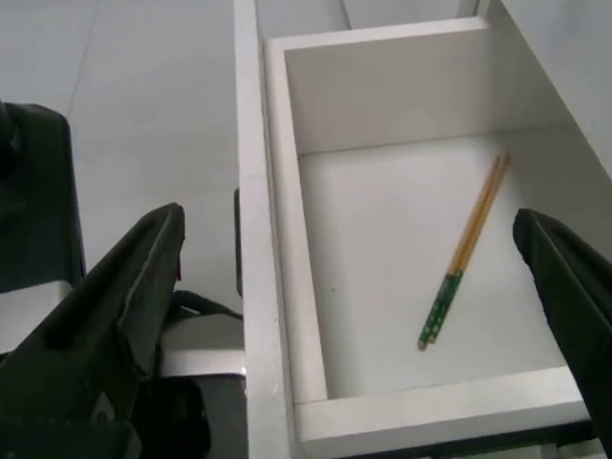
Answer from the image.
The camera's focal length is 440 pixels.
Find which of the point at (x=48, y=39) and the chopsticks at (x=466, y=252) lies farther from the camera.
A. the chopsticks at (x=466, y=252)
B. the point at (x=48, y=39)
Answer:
B
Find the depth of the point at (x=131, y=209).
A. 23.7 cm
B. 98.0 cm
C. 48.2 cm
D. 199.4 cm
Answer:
B
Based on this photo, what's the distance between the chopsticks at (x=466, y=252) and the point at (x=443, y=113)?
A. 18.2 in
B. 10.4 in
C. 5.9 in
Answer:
C
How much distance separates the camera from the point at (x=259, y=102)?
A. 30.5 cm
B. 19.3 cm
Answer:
A
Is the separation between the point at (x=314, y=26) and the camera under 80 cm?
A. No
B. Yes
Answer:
A
